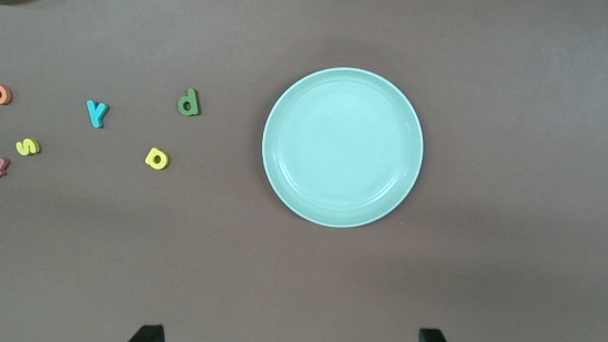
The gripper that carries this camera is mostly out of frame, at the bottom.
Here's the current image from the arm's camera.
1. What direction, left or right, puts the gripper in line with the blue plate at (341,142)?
right
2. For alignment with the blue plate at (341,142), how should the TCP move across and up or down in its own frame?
4 cm to the right, 6 cm up
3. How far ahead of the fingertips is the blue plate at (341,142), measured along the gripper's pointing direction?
40 cm
